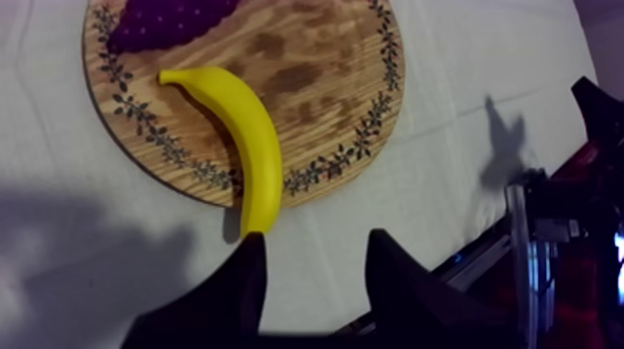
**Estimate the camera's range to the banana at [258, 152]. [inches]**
About 10.8 inches.

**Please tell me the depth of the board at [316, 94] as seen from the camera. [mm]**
About 348 millimeters.

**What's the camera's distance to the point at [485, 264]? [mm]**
About 470 millimeters.

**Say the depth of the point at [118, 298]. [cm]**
About 25.1 centimeters.

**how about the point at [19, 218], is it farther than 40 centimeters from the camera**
No.

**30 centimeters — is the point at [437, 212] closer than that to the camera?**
No.

